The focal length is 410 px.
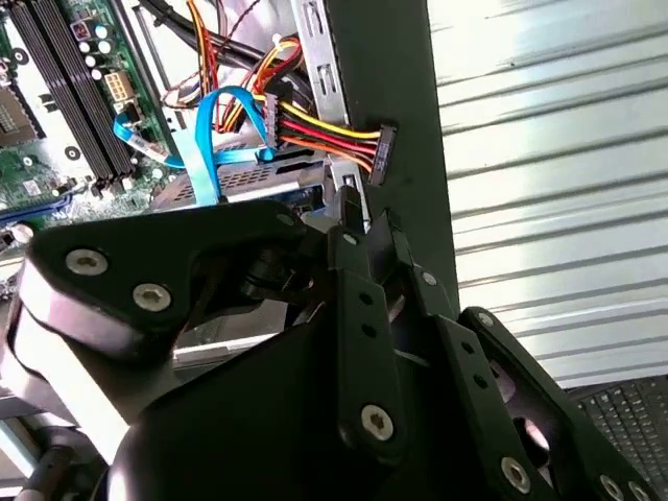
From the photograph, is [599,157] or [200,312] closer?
[200,312]

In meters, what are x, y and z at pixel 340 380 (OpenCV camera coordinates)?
(0.001, 0.022, 0.069)

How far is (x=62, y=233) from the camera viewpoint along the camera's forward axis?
0.235 feet

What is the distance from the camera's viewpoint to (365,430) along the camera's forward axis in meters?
0.062

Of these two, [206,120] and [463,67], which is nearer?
[206,120]

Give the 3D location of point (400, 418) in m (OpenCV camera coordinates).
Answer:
(0.011, 0.028, 0.068)

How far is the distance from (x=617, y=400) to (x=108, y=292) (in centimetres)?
68.2

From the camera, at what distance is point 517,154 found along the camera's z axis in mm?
353

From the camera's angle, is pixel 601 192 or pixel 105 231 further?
pixel 601 192

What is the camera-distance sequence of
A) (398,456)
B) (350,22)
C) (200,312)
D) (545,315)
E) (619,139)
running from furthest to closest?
(545,315)
(619,139)
(350,22)
(200,312)
(398,456)

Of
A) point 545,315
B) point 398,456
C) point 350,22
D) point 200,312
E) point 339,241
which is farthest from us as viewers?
point 545,315

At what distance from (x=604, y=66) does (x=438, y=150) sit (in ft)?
0.784

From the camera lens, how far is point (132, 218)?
8.3cm

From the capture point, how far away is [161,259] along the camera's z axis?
7.8 centimetres

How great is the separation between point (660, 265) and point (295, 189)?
0.397 m

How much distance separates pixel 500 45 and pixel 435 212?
0.653ft

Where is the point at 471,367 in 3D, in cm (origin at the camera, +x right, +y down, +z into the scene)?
(3.0, 2.5, 8.8)

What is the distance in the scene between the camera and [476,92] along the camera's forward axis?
0.327 meters

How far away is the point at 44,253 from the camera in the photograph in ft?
0.219

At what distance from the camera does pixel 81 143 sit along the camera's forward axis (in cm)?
32.8

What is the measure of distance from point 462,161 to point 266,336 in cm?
23.1

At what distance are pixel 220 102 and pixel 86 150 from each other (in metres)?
0.140

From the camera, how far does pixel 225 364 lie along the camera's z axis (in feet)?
0.236
